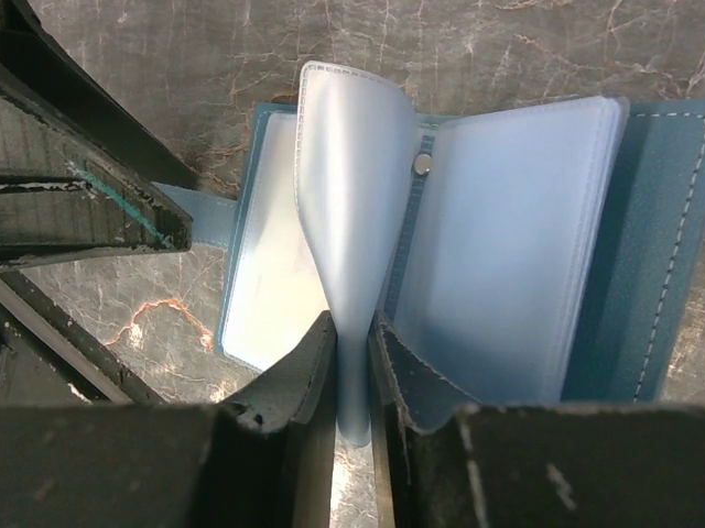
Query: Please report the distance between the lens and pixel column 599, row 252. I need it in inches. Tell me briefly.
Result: Roughly 4.2 inches from the viewpoint.
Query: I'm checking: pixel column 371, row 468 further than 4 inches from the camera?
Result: Yes.
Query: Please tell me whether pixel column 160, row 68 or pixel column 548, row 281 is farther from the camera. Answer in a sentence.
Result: The more distant is pixel column 160, row 68.
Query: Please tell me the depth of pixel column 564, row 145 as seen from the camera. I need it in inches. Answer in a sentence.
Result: It's about 4.2 inches away.
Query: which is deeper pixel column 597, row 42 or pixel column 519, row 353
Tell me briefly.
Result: Pixel column 597, row 42, I'd say.
